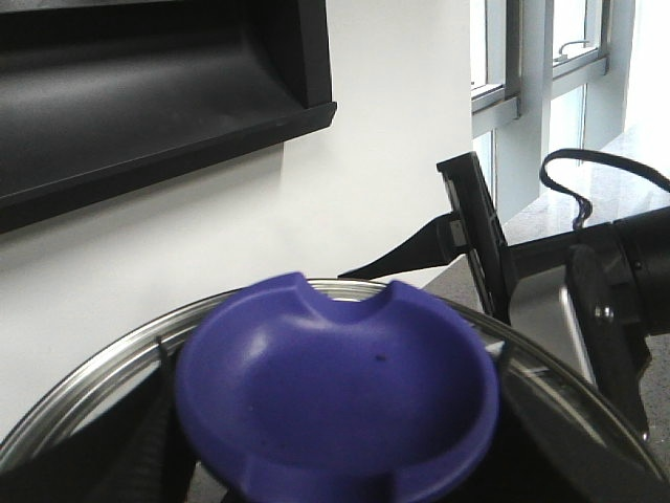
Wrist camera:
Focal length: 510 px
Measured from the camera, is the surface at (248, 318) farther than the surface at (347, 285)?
no
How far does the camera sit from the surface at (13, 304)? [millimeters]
373mm
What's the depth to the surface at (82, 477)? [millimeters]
63mm
